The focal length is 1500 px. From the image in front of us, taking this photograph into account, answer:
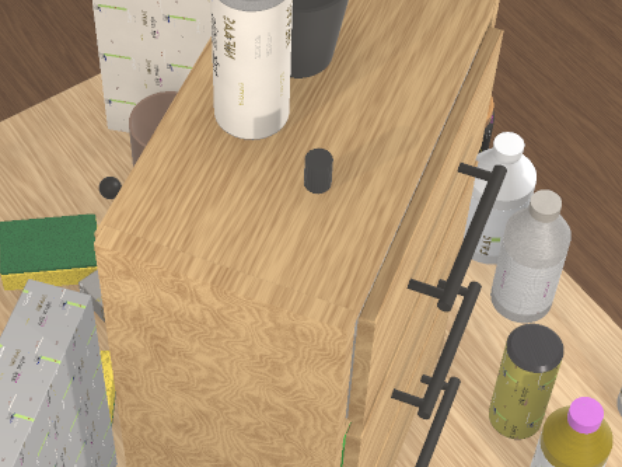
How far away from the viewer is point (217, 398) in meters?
1.098

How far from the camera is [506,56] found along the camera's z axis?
2.812 m

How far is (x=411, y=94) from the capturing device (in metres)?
1.083

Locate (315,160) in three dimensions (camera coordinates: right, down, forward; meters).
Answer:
(0.003, -0.049, 1.010)

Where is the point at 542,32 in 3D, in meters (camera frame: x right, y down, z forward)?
(0.437, -0.378, 2.852)

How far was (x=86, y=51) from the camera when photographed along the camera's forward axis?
9.150 feet

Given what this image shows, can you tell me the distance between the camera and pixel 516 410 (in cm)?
142.3

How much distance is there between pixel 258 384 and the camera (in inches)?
41.69

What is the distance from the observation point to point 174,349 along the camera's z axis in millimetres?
1066

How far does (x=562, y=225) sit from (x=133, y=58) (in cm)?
48.1

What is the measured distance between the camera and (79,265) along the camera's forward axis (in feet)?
5.036

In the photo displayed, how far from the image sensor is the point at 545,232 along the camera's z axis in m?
1.450

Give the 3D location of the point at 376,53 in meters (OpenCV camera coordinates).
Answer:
(0.048, -0.131, 1.106)
